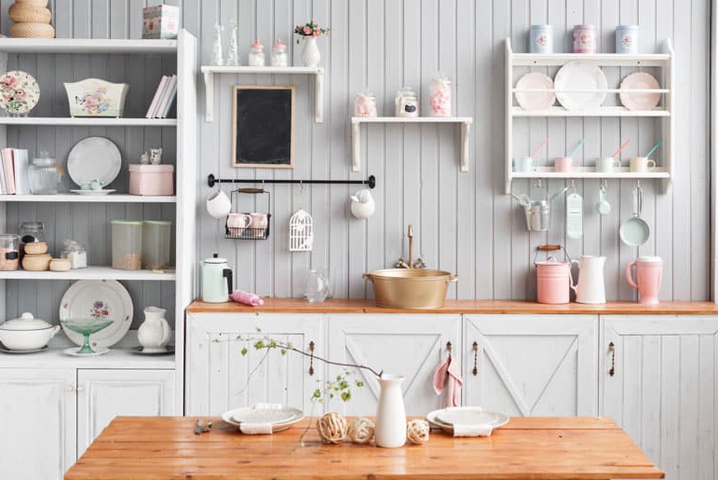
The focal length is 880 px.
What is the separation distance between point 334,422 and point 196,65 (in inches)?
91.9

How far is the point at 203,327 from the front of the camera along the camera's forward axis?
395cm

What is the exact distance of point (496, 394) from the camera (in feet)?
12.9

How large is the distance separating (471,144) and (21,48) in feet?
7.14

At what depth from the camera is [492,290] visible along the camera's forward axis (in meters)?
4.28

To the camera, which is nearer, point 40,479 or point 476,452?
point 476,452

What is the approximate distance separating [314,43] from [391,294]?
123 cm

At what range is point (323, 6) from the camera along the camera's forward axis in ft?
14.0

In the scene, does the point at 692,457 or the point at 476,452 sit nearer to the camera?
the point at 476,452

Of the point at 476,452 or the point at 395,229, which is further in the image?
the point at 395,229

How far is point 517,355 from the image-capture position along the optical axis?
154 inches

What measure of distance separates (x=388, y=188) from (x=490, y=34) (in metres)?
0.89

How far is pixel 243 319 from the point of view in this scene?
3.95m

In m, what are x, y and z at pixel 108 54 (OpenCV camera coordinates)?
(-1.21, -0.90, 4.27)

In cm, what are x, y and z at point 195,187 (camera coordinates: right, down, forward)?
(-80, -25, 429)

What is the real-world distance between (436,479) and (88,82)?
2.71 meters

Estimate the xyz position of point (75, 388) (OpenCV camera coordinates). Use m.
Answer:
(-1.27, 0.66, 3.95)

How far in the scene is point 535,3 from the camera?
13.9 ft

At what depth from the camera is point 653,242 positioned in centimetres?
428

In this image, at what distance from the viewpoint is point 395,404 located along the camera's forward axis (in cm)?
246

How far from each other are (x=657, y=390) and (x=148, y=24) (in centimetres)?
285
